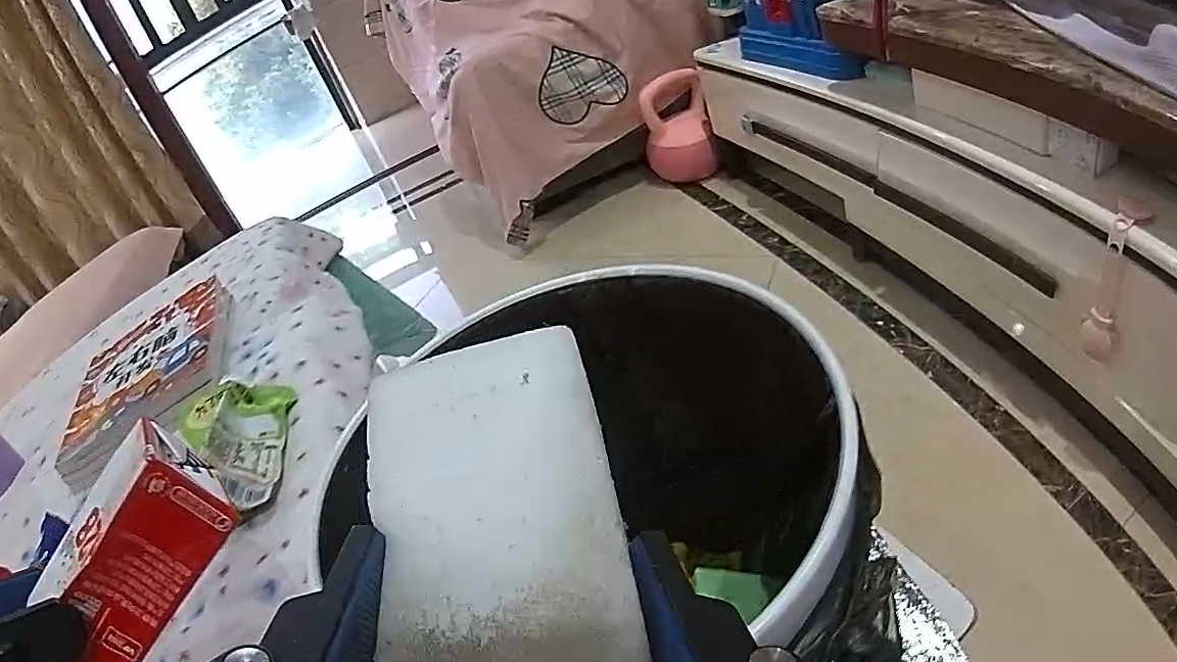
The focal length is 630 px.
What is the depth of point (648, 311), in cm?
27.1
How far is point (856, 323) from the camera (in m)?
0.873
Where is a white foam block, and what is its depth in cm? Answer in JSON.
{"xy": [509, 595], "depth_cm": 9.8}
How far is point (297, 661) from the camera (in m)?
0.076
